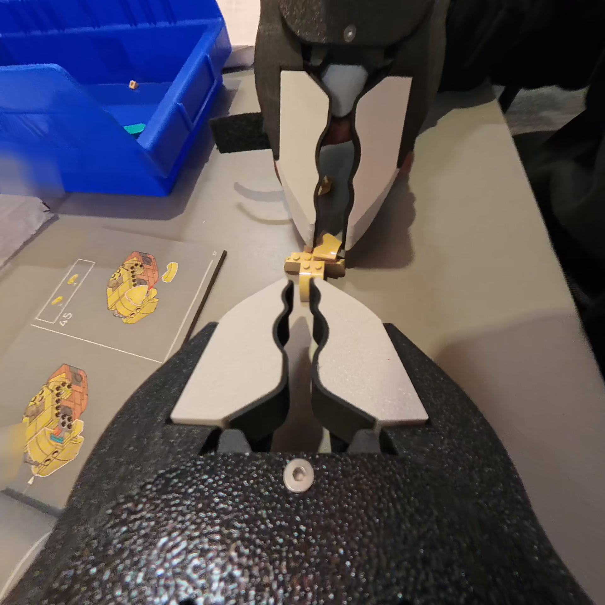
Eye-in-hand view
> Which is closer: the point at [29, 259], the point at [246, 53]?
The point at [29, 259]
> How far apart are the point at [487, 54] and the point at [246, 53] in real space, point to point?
25.6 cm
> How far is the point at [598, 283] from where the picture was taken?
14.9 cm
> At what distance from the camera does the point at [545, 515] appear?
12.1 cm
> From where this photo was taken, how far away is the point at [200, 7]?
25.4 cm
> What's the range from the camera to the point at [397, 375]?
7.4 cm
